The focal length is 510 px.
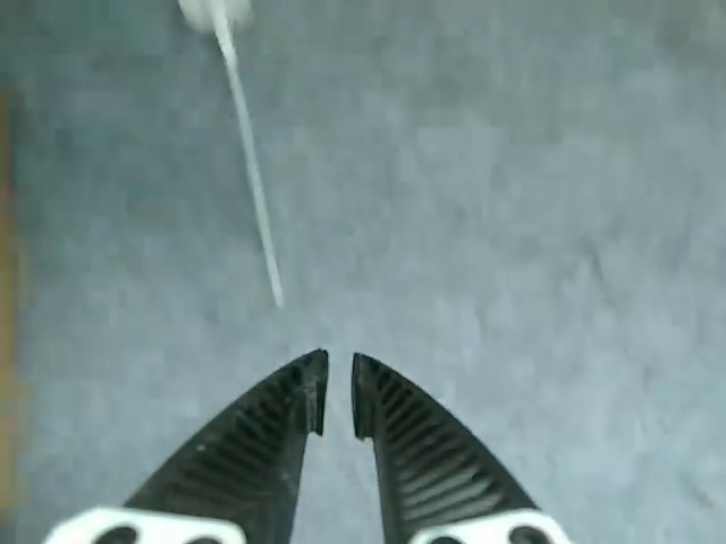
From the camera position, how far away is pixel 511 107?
20.2 centimetres

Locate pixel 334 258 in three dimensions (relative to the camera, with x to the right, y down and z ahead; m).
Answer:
(-0.016, -0.005, 0.198)

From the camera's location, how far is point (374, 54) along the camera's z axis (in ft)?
0.639

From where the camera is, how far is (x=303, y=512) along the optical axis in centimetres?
19.9

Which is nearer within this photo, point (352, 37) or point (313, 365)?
point (313, 365)

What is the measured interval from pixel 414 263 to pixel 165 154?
0.102 meters

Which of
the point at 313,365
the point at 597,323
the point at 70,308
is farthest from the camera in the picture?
the point at 597,323

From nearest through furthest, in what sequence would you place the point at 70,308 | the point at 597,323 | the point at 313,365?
the point at 313,365
the point at 70,308
the point at 597,323

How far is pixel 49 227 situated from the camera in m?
0.186

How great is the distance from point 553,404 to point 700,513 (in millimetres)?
83

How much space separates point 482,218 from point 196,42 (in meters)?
0.126

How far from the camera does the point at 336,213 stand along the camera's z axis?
0.197m

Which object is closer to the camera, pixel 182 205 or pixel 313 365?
pixel 313 365

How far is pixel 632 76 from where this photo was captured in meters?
0.207

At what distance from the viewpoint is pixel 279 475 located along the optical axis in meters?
0.091

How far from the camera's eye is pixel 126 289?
190mm

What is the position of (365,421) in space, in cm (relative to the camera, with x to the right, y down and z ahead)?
(-0.2, 3.2, 10.9)

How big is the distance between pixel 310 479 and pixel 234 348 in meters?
0.059

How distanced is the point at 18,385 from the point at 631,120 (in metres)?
0.256

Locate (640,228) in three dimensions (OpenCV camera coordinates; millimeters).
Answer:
(109, -18, 211)

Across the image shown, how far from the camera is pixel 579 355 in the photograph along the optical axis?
0.690 feet
